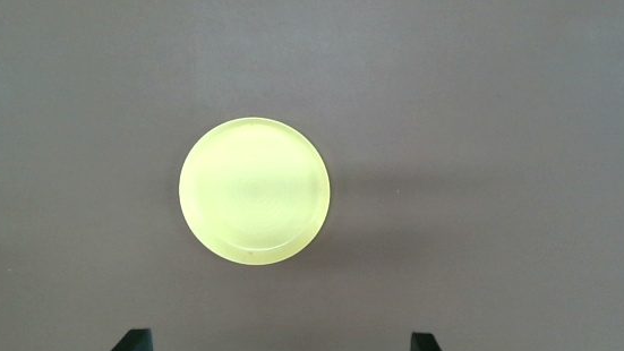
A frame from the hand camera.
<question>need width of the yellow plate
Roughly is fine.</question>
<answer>around 19 cm</answer>
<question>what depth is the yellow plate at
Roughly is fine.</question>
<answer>around 56 cm</answer>
